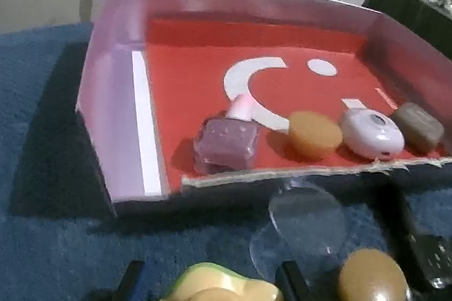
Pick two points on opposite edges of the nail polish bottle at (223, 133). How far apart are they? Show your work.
Real size ≈ 3.8 cm
Edge pixels: (196, 137), (259, 130)
Size in pixels = √((259 - 196)² + (137 - 130)²) = 63 px
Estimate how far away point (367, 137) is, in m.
0.209
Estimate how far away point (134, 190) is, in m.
0.176
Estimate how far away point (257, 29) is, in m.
0.309
